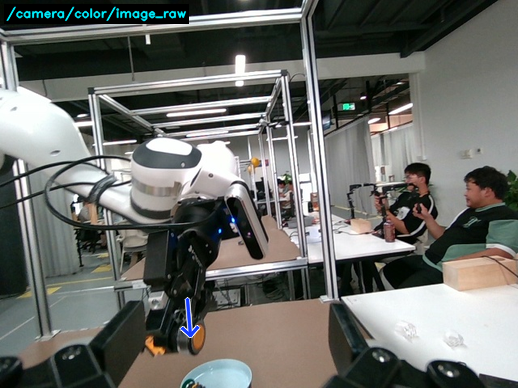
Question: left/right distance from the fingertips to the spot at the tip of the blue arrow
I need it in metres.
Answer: left 0.087 meters

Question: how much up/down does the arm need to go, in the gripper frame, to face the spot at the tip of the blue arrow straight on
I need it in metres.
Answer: down 0.172 meters

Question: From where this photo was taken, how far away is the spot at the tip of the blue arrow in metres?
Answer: 0.446 meters

